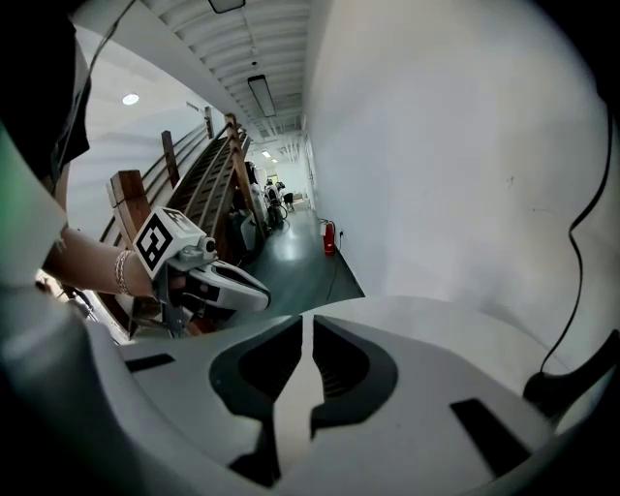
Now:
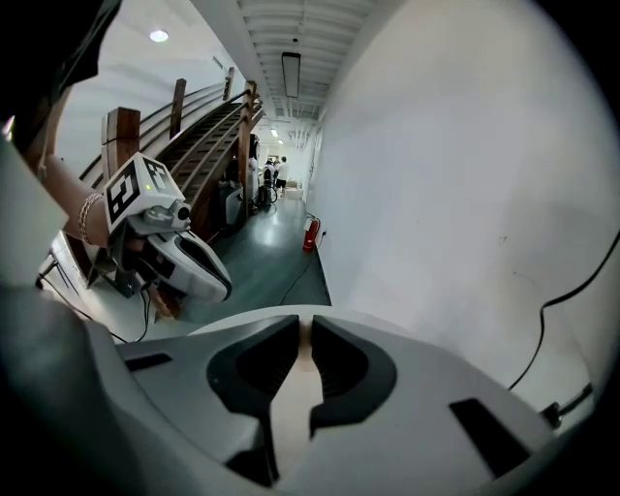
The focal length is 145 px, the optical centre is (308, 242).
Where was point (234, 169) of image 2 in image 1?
[240, 198]
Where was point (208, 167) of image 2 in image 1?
[216, 203]
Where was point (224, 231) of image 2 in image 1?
[246, 257]
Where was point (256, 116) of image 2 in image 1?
[244, 144]
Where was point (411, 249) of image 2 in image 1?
[426, 220]
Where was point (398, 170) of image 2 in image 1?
[390, 149]
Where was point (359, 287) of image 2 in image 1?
[389, 274]
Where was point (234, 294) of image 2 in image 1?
[271, 313]
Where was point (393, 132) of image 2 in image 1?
[373, 115]
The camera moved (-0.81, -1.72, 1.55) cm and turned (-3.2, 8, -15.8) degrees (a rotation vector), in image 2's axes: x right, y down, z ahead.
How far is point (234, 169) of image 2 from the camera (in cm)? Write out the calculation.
In image 1: (240, 198)
Lens distortion: too large to triangulate
Estimated depth ≈ 212.5 cm
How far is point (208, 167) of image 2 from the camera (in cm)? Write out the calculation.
In image 1: (216, 203)
Lens distortion: too large to triangulate
Estimated depth ≈ 143.3 cm
